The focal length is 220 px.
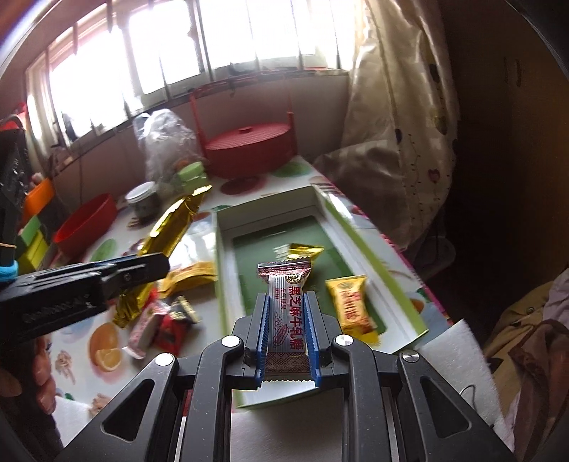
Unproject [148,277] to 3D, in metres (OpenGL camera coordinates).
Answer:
(-0.084, -0.023, -0.116)

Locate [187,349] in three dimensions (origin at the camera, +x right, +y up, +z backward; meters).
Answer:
(-0.095, -0.107, -0.182)

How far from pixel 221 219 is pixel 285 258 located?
0.111 meters

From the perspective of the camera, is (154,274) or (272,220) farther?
(272,220)

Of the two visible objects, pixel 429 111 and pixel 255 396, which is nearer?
pixel 255 396

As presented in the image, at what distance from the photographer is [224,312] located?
7.20 inches

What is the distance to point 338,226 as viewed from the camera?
260mm

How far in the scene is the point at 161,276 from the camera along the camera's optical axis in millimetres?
126

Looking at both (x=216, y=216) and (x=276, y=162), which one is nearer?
(x=216, y=216)

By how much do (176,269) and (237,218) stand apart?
111 mm

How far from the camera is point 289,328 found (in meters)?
0.103

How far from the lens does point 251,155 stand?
426 millimetres

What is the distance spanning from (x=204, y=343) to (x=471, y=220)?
2.832 ft

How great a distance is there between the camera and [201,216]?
0.358m

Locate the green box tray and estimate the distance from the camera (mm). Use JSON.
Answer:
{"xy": [359, 245], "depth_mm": 218}

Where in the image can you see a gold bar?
(302,252)

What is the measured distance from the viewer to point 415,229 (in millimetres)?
499

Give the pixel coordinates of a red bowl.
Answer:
(85, 227)

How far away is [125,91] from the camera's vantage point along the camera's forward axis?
1.355ft

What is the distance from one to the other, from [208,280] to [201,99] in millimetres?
547

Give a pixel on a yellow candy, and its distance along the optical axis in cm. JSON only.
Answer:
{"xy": [350, 306], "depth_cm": 17.1}
